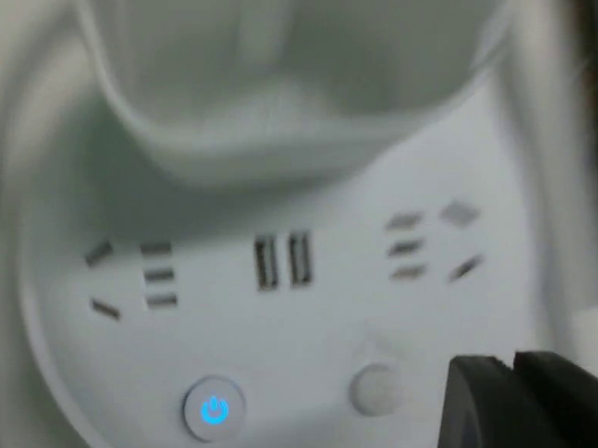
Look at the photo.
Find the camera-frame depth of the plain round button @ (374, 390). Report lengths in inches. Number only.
7.3
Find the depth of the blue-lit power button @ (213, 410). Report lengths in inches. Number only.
7.1
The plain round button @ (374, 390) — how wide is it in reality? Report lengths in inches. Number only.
0.5
